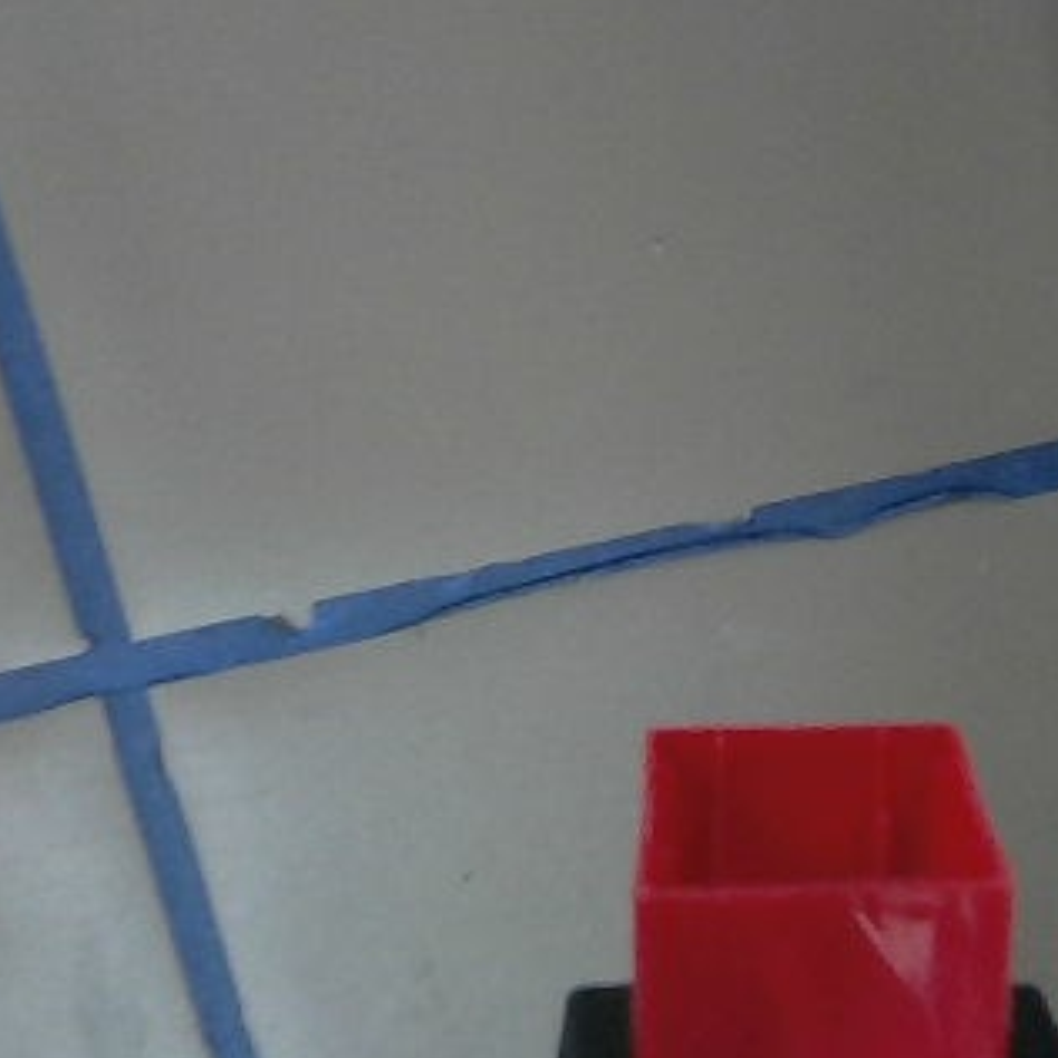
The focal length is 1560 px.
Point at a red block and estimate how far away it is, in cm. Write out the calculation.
Location: (821, 1006)
Opposite edges: (634, 1026), (1006, 1026)
Span in pixels = 1006 - 634 = 372 px
True span: about 3.2 cm
Distance = focal length * true span / span in pixels = 1560 * 3.2 / 372 = 13.4 cm
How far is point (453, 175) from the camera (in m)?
0.29
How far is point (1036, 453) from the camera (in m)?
0.30
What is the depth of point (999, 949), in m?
0.13
